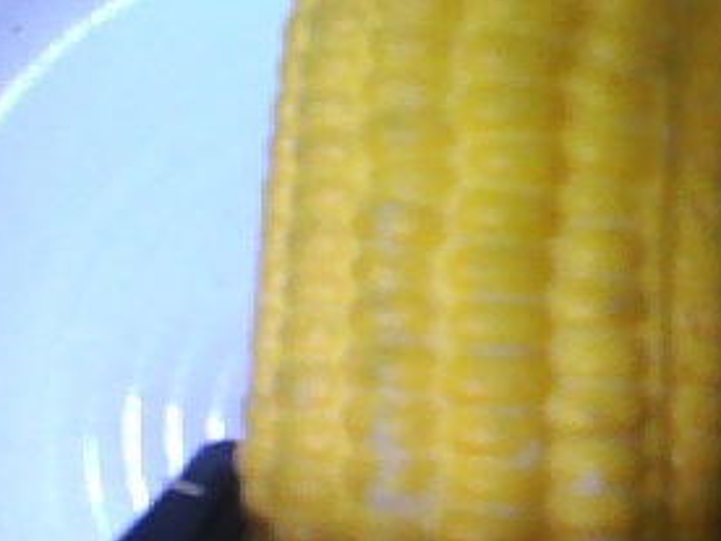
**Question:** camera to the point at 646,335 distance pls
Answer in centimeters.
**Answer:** 9.4 centimeters.

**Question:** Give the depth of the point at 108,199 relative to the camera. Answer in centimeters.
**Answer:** 21.0 centimeters or so.

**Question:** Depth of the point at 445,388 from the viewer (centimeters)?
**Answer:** It's about 9.2 centimeters away.

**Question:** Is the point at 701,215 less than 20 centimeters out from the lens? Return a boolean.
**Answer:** true

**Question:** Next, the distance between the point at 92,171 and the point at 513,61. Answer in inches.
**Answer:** About 5.0 inches.

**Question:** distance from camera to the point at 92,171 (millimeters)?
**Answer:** Maybe 210 millimeters.

